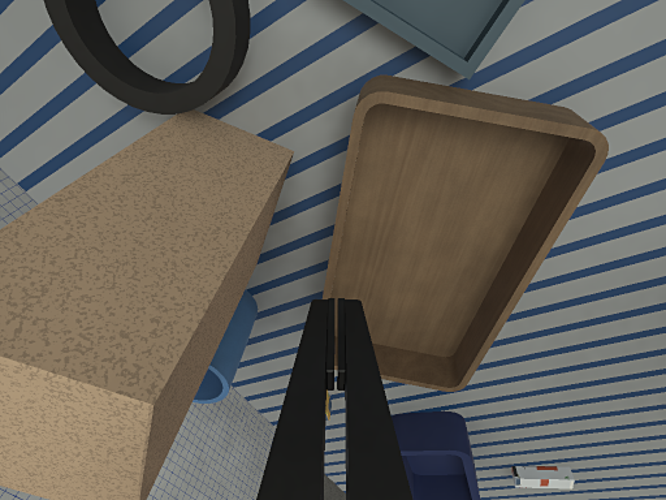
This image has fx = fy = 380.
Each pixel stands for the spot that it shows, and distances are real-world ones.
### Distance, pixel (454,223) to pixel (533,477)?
35.4 cm

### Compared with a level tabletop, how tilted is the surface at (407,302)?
0°

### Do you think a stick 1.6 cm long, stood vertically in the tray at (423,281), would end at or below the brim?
yes

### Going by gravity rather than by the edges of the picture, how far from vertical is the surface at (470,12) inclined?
90°

